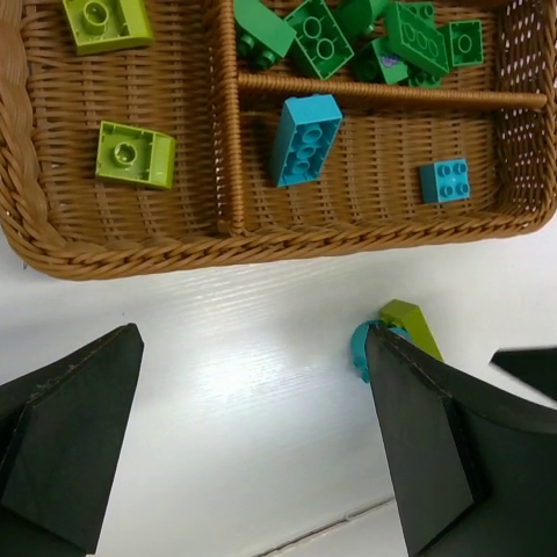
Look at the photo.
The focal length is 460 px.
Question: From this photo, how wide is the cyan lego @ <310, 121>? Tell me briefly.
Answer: Something like 3.7 centimeters.

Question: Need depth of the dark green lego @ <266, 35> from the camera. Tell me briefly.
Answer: Depth: 28.0 centimeters.

